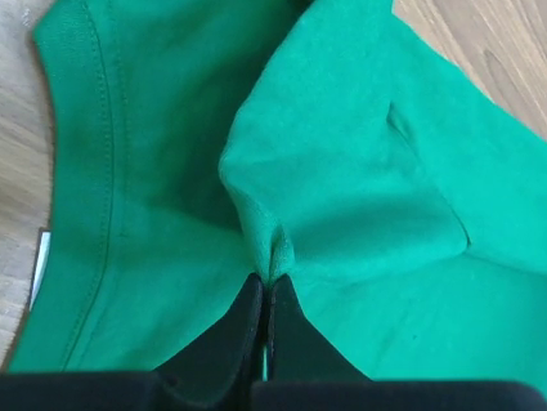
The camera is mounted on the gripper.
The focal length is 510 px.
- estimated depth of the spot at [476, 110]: 29.5 cm
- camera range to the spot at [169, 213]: 20.6 cm
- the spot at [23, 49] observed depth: 16.6 cm
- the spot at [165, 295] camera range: 21.1 cm
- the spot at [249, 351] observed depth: 9.1 cm
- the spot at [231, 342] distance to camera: 9.3 cm
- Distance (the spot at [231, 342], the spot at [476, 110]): 25.3 cm
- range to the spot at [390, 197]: 27.1 cm
